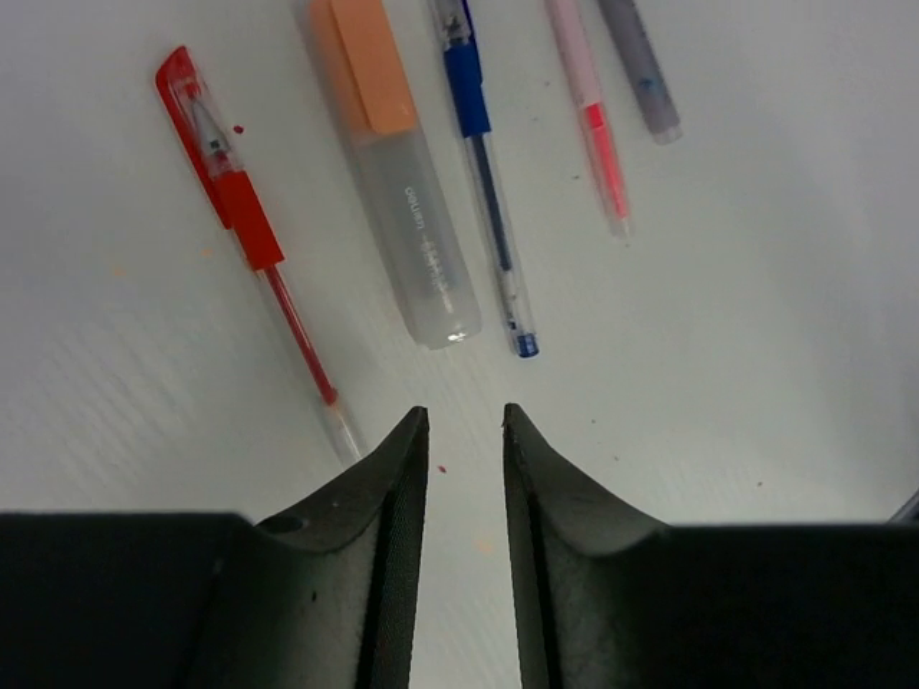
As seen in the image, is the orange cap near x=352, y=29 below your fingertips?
No.

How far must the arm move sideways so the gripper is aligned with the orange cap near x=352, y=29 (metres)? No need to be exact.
Roughly 0.03 m left.

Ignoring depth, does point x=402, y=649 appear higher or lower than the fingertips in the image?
Point x=402, y=649 is lower in the image.

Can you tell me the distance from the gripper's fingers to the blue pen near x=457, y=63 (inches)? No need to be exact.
The blue pen near x=457, y=63 is 5 in away.

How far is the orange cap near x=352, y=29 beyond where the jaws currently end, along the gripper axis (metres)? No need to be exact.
0.10 m along the approach axis.

